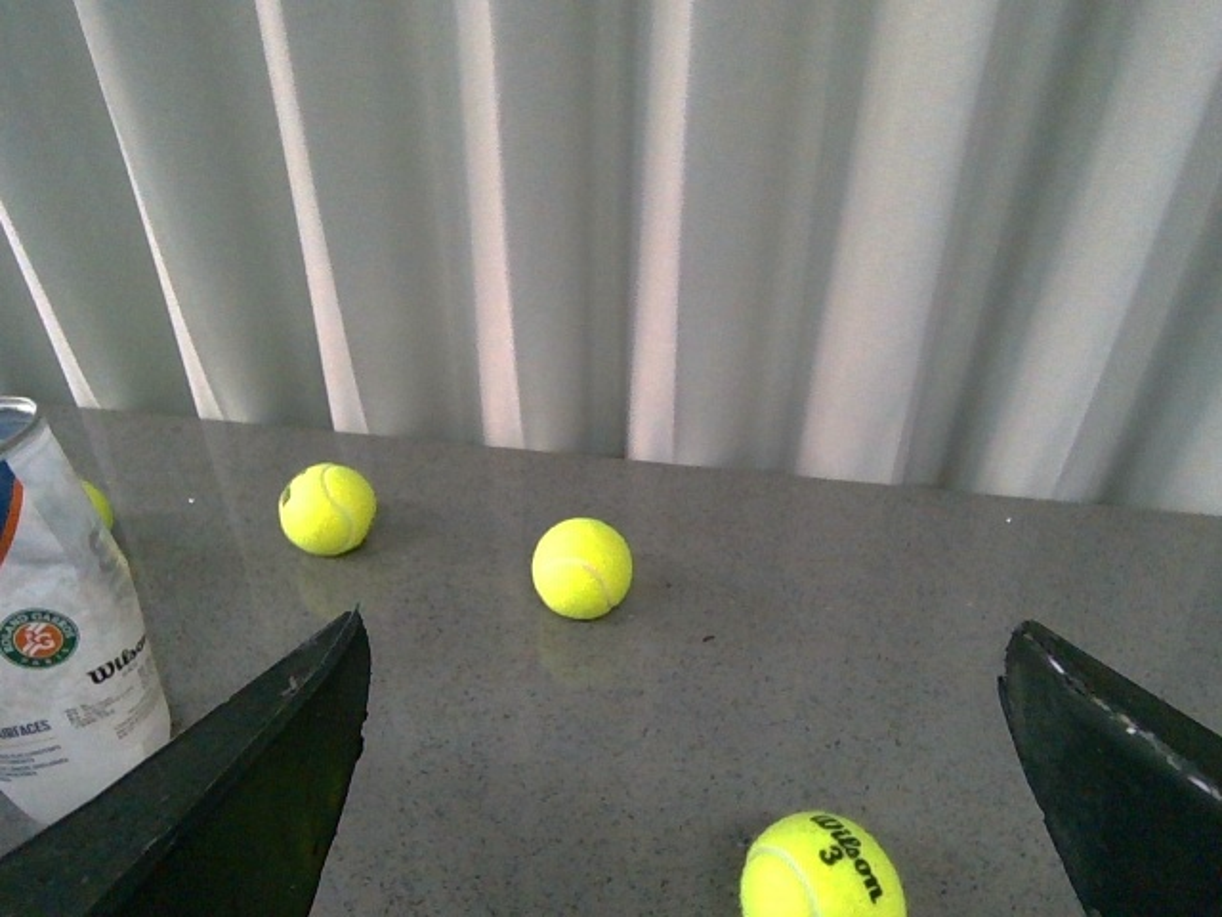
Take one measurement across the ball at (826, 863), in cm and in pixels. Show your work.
Physical span ≈ 5.9 cm
Opposite edges: (745, 863), (892, 863)
Span in pixels = 892 - 745 = 147 px
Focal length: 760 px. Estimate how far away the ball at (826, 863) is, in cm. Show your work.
Depth = focal length * physical span / span in pixels = 760 * 5.9 / 147 = 30.5 cm
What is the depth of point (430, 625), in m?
0.51
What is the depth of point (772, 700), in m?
0.46
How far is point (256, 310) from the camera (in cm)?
71.1
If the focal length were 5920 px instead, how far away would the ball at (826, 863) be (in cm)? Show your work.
Depth = focal length * physical span / span in pixels = 5920 * 5.9 / 147 = 237.6 cm
